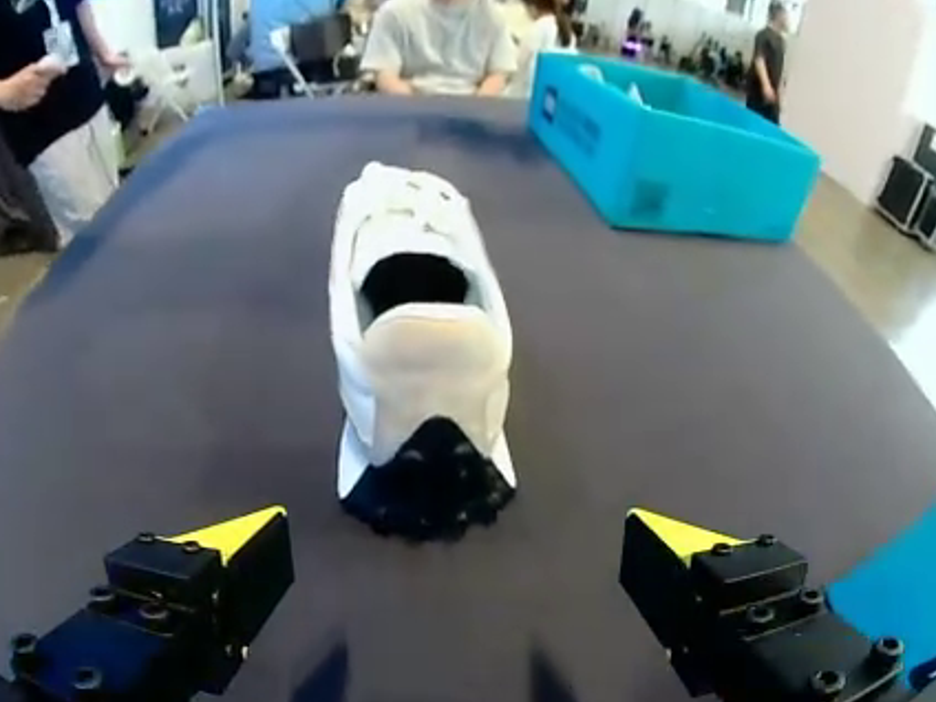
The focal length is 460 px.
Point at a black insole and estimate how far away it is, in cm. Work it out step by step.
Location: (400, 279)
Endpoints: (362, 289), (464, 273)
Size in pixels = sqrt((464 - 362)^2 + (289 - 273)^2) = 103 px
Actual size: about 5.3 cm
Distance = focal length * actual size / size in pixels = 460 * 5.3 / 103 = 23.7 cm
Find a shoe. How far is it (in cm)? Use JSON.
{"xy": [420, 325], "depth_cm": 16.6}
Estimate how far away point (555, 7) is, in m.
1.786
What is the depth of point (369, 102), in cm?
80.6
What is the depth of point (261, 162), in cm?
56.3
